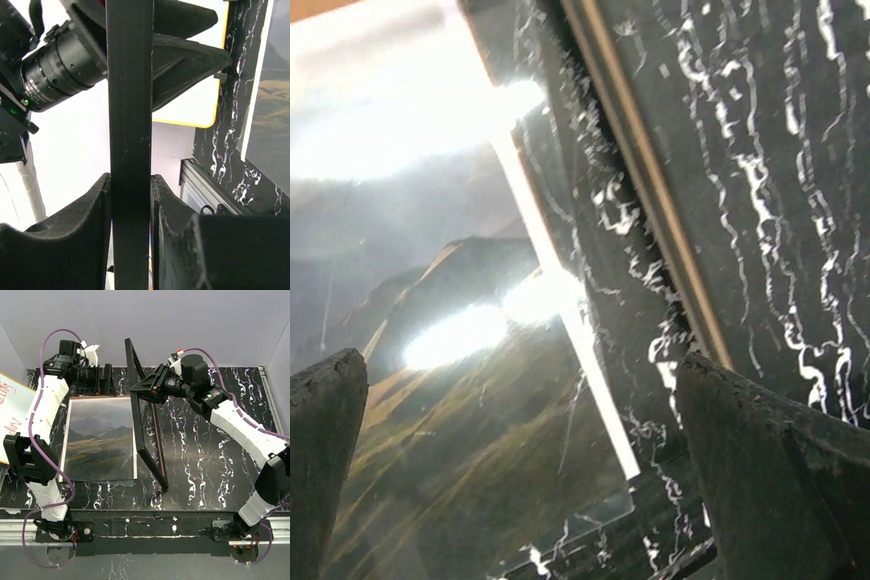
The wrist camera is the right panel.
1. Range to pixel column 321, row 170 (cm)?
30.0cm.
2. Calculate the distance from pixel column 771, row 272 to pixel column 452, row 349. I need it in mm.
291mm.
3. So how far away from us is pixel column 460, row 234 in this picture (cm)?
34.6cm.
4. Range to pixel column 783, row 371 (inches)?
20.0in.
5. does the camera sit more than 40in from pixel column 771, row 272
Nope.
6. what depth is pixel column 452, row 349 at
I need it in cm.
35.6cm.
